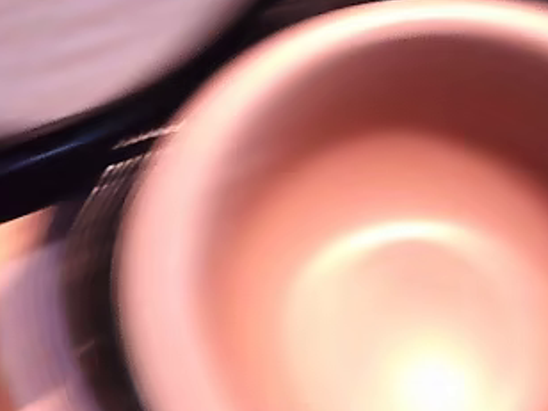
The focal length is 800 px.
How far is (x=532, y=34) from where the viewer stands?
0.881ft

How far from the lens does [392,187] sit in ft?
1.04

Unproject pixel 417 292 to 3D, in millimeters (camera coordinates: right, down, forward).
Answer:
(55, 34, 310)

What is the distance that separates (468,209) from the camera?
31.6 cm

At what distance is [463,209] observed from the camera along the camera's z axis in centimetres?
31.7

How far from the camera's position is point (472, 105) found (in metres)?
0.30

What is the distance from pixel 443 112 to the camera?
0.30 meters

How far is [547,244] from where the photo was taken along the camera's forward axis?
0.31 m

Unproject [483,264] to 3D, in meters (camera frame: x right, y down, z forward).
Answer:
(0.080, 0.023, 0.313)

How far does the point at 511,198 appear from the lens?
0.31 m

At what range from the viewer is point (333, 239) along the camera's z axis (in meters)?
0.32
